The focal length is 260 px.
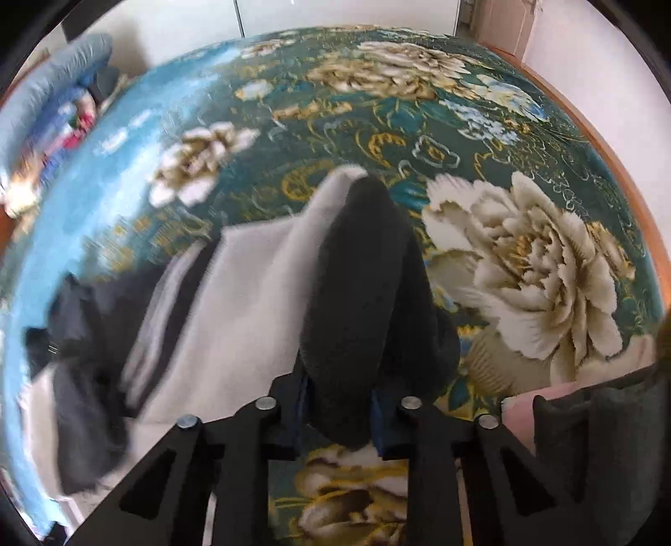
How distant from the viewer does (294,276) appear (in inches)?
5.69

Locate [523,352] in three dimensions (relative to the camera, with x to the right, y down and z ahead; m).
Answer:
(0.152, 0.052, 0.161)

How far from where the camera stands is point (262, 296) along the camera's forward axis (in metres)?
0.153

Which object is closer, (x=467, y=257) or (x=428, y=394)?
(x=428, y=394)

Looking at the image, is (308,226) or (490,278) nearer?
(308,226)

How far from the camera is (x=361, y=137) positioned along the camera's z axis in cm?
25.5

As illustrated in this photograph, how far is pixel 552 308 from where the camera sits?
0.561 ft

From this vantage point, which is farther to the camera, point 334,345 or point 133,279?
point 133,279

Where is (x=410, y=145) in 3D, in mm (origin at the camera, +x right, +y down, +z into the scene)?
(85, -160, 247)

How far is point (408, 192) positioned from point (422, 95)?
0.232 meters

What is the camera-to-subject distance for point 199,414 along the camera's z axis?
0.139m

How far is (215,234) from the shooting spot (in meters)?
0.217

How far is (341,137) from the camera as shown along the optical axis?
25.6cm

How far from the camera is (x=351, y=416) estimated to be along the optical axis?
0.316ft

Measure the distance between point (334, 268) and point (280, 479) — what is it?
15.0 centimetres

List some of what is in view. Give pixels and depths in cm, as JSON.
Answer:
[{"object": "dark sleeve", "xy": [360, 303], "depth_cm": 10.0}, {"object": "large plush blanket", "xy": [524, 261], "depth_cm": 19.0}]

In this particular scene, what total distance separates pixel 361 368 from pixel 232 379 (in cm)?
9.3

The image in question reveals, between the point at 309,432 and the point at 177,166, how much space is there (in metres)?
0.340
